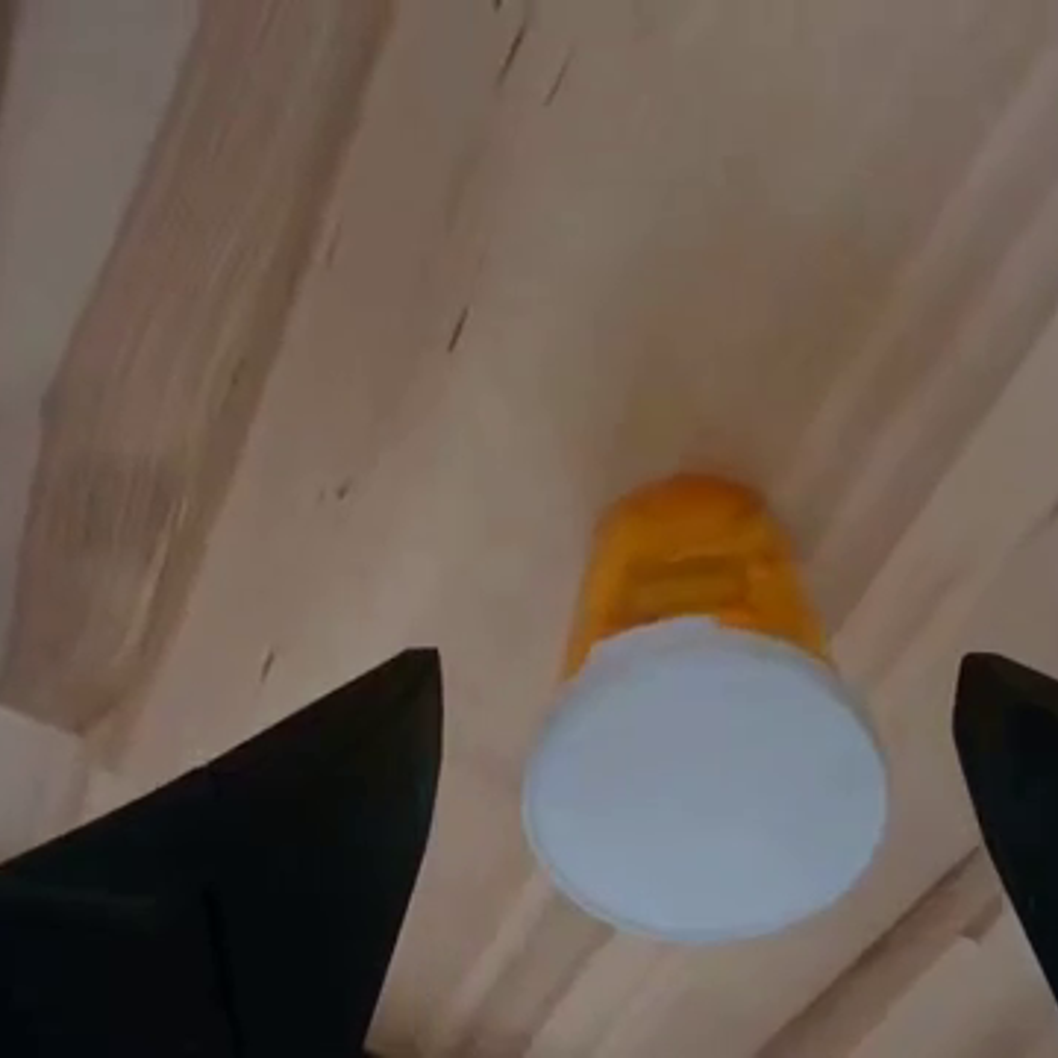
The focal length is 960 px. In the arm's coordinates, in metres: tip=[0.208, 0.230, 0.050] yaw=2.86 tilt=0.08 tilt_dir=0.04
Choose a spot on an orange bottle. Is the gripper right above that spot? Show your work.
Orange bottle: pixel (697, 747)
Where the gripper would land: (720, 703)
Error right in the picture ≈ -0.003 m
Error up in the picture ≈ -0.004 m
Picture right, in the arm's axes = (cos(yaw), sin(yaw)) = (cos(2.86), sin(2.86)) = (-0.961, 0.278)
Picture up, in the arm's axes = (-sin(yaw), cos(yaw)) = (-0.278, -0.961)
Move = error right · picture right + error up · picture up = -0.003 · (-0.961, 0.278) + (-0.004) · (-0.278, -0.961) = (0.004, 0.003) m
New position = tip + move = (0.208, 0.230) + (0.004, 0.003) = (0.212, 0.233) m
Length of the move = √(0.004² + 0.003²) = 0.005 m
Lined up (within 0.02 m)? 0.005 < 0.02, so yes
